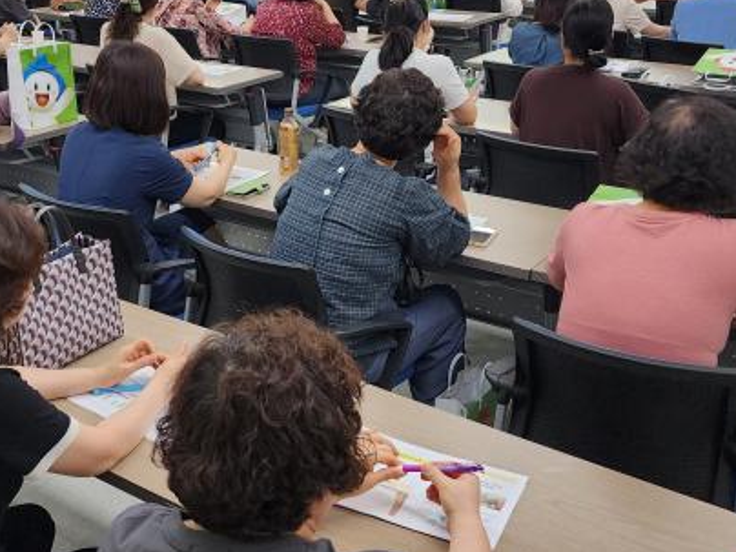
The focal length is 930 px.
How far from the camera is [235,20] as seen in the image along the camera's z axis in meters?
6.37

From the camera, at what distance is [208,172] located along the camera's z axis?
3299 mm

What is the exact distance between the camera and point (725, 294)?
2083 millimetres

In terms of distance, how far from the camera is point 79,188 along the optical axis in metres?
3.03

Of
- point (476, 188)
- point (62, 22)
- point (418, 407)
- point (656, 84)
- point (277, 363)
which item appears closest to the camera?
point (277, 363)

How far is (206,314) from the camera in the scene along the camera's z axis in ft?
9.21

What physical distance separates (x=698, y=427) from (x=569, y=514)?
19.0 inches

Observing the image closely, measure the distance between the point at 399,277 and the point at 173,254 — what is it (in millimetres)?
1075

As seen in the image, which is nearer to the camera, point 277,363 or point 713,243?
point 277,363

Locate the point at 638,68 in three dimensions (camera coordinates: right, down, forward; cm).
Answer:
(154, -119, 544)

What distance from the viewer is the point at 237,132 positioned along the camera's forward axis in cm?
576

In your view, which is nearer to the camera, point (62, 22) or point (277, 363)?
point (277, 363)

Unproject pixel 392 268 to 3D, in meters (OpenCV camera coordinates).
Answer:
(0.06, -0.02, 2.55)

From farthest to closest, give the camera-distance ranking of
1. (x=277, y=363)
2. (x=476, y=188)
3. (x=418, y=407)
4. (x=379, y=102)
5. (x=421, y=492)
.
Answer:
(x=476, y=188) > (x=379, y=102) > (x=418, y=407) > (x=421, y=492) > (x=277, y=363)

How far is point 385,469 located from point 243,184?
1914 mm

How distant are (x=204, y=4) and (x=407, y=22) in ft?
7.57

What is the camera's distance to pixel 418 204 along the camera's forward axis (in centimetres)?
247

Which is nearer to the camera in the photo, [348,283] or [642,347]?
[642,347]

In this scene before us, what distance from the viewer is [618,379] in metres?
1.97

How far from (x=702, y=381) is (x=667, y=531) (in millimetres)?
379

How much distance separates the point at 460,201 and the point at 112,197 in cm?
113

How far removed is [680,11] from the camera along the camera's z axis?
637 centimetres

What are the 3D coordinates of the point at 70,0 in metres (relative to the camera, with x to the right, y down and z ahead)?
(-2.73, -2.53, 8.25)
